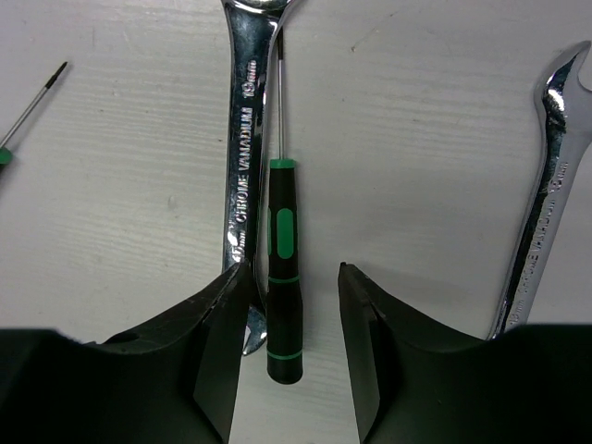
**For the surface at (380, 23) and the surface at (132, 150), whose distance to the camera is larger?
a: the surface at (132, 150)
b: the surface at (380, 23)**
a

**depth of the surface at (154, 165)
a: 37.8 centimeters
b: 59.1 centimeters
c: 24.2 centimeters
d: 15.5 centimeters**
d

**Please tell me the depth of the surface at (495, 120) as seen from the camera.
a: 8.5 centimeters
b: 14.0 centimeters**
b

**depth from camera for the surface at (291, 322)
a: 3.7 centimeters
b: 15.8 centimeters
c: 7.7 centimeters
d: 1.8 centimeters**
b

**What's the range from the camera to the surface at (91, 285)?
a: 3.8 centimeters
b: 17.4 centimeters
c: 37.2 centimeters
d: 8.2 centimeters**
b

**what is distance of the surface at (58, 78) to the camera
a: 7.8 centimeters
b: 14.7 centimeters
c: 27.6 centimeters
d: 51.7 centimeters**
b

